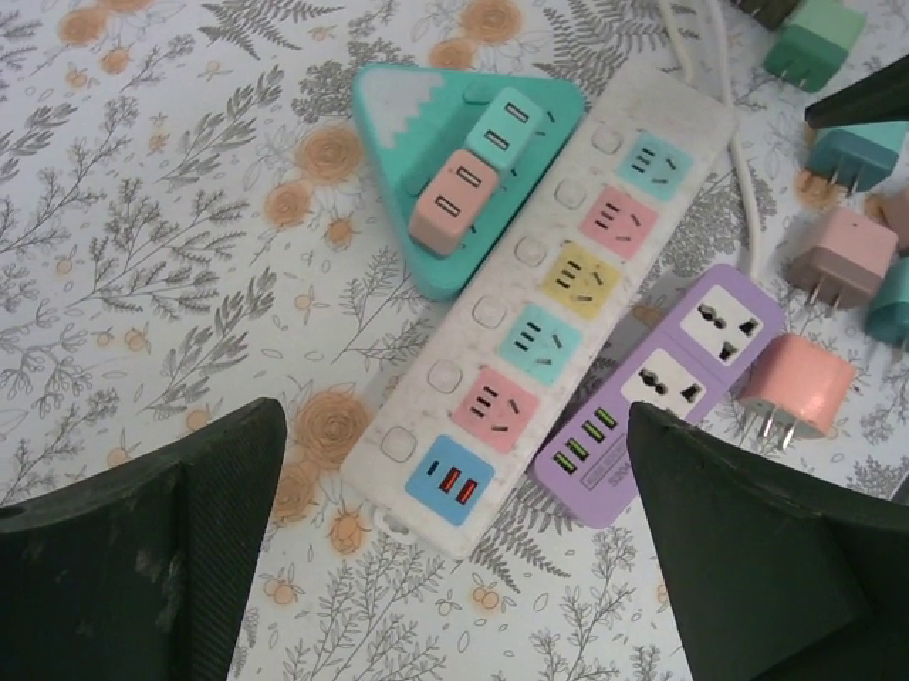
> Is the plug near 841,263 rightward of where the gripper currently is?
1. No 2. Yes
2
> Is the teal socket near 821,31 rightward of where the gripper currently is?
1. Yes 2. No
1
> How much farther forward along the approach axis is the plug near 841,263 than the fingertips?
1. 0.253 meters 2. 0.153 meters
2
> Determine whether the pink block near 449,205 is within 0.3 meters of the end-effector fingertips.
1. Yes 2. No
1
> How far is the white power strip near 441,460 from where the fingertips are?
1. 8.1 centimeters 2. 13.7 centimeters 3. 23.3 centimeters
2
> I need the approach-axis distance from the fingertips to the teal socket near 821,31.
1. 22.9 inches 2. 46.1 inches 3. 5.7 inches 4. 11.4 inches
4
